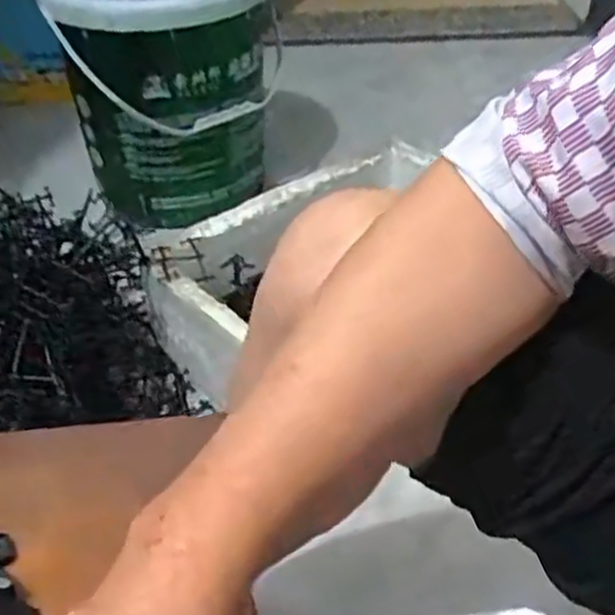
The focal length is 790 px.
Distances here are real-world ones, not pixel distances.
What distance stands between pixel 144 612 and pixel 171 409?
0.628 m

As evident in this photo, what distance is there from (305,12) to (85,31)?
0.977m

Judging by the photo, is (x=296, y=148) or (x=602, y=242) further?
(x=296, y=148)

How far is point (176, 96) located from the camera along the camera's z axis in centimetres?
102.3

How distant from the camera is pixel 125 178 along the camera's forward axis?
1.142m

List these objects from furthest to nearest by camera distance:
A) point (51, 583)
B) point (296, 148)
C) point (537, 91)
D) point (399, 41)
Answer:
1. point (399, 41)
2. point (296, 148)
3. point (51, 583)
4. point (537, 91)

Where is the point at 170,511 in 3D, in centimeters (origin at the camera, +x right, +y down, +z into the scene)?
(-4.9, 7.3, 28.7)

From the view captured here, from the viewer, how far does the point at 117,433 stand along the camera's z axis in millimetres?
466

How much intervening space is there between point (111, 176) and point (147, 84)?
0.569ft

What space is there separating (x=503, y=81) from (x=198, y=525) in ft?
5.377

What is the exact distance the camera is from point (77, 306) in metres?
0.883

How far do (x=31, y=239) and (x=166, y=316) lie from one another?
0.527ft

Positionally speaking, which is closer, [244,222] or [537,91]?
[537,91]

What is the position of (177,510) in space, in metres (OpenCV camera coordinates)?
(-0.047, 0.073, 0.286)

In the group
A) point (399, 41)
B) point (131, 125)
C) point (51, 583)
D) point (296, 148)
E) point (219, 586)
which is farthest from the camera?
point (399, 41)

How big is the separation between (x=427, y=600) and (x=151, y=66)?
746 mm

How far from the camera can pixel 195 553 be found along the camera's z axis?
27.6 cm

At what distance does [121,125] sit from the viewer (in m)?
1.080

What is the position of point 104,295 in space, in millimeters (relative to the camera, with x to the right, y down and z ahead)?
(-230, -14, 904)

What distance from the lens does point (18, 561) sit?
1.307 ft

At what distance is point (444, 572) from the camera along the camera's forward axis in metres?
0.683

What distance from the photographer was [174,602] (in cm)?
26.9

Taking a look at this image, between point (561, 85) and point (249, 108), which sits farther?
point (249, 108)
